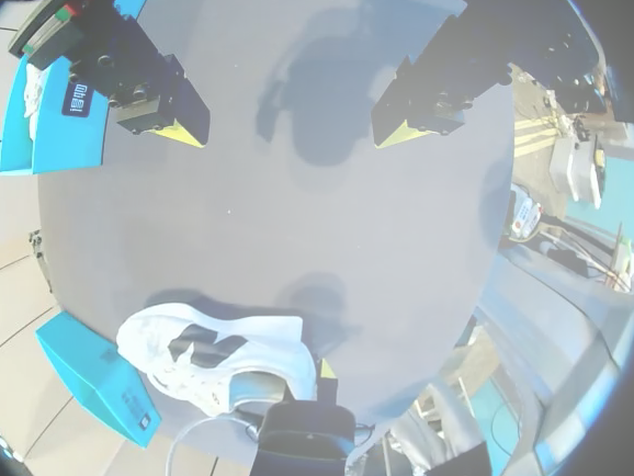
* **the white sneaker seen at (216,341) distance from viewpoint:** 22.9 centimeters
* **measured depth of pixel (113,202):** 25.3 centimeters
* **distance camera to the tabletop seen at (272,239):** 27.5 centimeters
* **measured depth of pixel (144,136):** 22.9 centimeters
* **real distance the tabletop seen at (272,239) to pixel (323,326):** 14.4 centimeters
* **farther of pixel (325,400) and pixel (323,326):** Pixel (323,326)
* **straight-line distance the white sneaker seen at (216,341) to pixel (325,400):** 14.2 centimeters
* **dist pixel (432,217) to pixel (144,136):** 40.4 centimeters
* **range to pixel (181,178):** 24.9 centimeters
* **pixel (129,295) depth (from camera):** 30.0 centimeters
